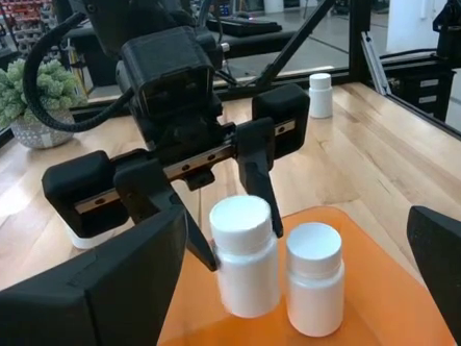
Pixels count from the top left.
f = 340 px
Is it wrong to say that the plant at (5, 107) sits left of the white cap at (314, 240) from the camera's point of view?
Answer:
No
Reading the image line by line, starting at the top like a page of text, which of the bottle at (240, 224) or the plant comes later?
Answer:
The bottle
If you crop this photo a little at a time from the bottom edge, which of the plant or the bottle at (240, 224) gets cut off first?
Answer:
The bottle
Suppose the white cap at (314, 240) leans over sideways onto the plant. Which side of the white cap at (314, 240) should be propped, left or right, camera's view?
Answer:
Left
